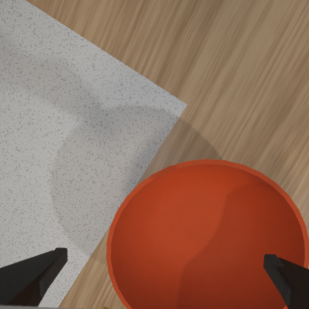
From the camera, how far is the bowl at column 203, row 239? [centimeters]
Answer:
21.5
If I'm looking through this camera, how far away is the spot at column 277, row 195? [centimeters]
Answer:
16.9
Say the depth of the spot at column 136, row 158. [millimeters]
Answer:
212
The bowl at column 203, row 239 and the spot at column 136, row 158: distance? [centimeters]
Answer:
8.5
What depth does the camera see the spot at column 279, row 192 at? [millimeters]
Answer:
160
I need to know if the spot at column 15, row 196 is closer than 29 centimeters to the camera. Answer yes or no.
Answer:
Yes.
